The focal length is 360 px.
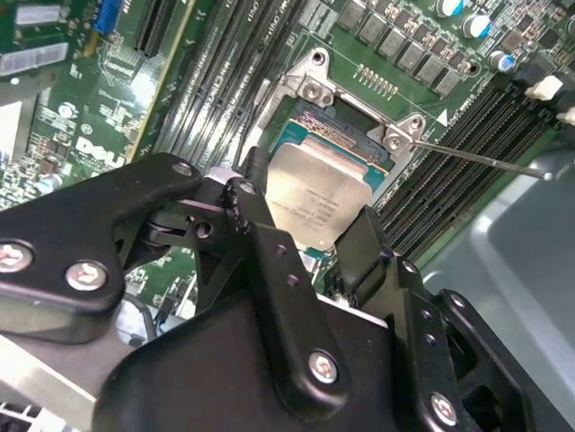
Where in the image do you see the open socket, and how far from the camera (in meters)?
(334, 129), 0.172 meters

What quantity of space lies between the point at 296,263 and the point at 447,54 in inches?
5.02

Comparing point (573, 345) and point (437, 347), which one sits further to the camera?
point (573, 345)

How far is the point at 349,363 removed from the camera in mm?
74

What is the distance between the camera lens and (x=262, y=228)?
0.298ft

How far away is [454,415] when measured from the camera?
6.7 centimetres

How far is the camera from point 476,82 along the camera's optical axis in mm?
162

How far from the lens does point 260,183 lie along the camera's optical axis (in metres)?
0.12

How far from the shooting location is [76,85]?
169 mm

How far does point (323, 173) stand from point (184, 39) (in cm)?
7.3

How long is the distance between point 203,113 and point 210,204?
0.266ft

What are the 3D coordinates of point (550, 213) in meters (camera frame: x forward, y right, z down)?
(0.162, 0.122, 0.000)

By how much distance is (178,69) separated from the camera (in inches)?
5.77

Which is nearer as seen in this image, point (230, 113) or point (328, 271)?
point (230, 113)

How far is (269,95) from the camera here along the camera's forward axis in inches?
6.59

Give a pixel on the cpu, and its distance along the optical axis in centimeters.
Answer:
(316, 201), 14.4 centimeters

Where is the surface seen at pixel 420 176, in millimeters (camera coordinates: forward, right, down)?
(186, 70, -20)

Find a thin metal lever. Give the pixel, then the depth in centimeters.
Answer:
[485,161], 13.0 centimeters

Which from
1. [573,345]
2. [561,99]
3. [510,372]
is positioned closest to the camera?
[510,372]
